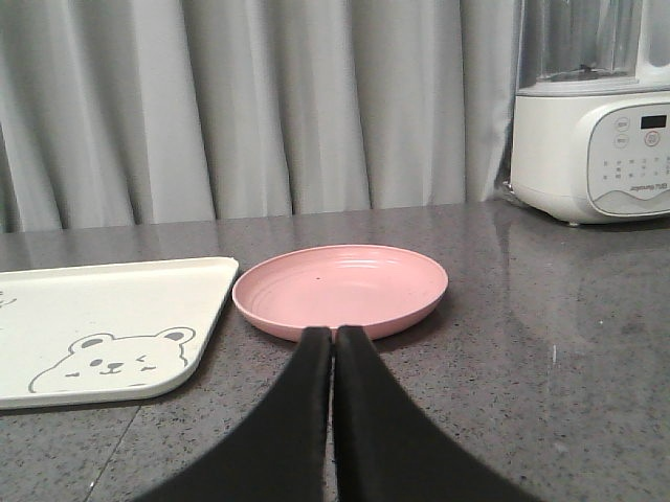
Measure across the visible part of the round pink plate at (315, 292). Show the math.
Real size ≈ 19.2 cm
Edges: (232, 295), (445, 289)
Size in pixels = √((445 − 232)² + (295 − 289)²) = 213 px
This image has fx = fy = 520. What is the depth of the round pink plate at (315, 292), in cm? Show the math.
Depth = focal length × real size ÷ size in pixels = 520 × 19.2 ÷ 213 = 46.9 cm
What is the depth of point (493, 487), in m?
0.061
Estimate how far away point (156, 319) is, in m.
0.486
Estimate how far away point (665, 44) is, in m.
0.636
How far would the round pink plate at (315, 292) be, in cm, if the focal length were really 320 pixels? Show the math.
Depth = focal length × real size ÷ size in pixels = 320 × 19.2 ÷ 213 = 28.8 cm
